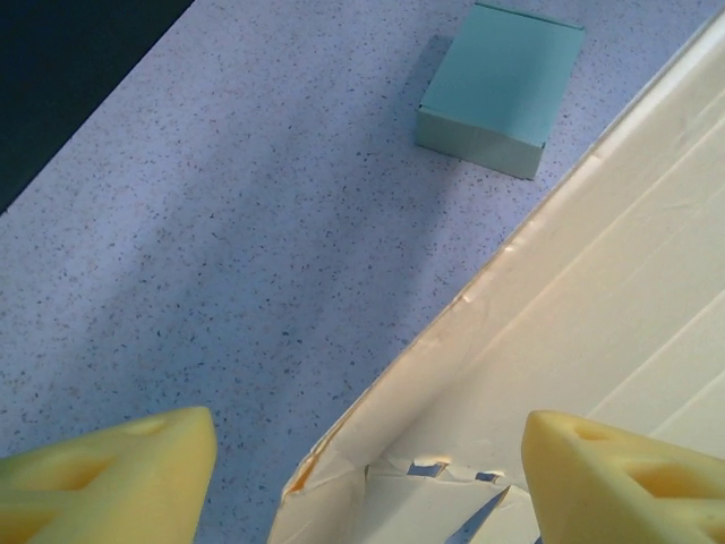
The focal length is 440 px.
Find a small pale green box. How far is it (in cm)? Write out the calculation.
Position in the image: (501, 88)
Edge pixels: (439, 66), (559, 106)
Span in pixels = sqrt((559 - 439)^2 + (106 - 66)^2) = 126 px
Actual span ≈ 10.4 cm
Depth = focal length * actual span / span in pixels = 440 * 10.4 / 126 = 36.3 cm
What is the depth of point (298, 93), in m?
0.418
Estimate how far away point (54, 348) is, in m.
0.312
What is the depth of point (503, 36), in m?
0.385
